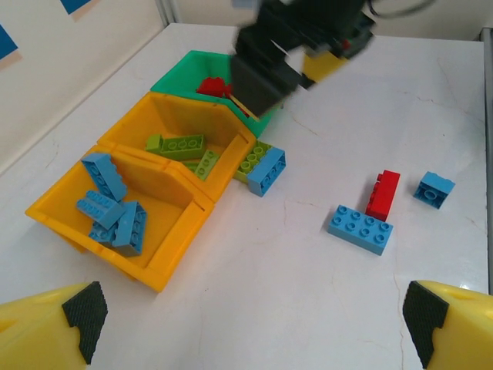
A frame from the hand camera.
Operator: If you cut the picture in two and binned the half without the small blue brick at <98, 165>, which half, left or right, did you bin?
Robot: right
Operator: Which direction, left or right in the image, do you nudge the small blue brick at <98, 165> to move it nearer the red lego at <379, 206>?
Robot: right
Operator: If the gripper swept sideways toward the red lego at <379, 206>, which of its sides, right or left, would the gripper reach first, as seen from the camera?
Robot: left
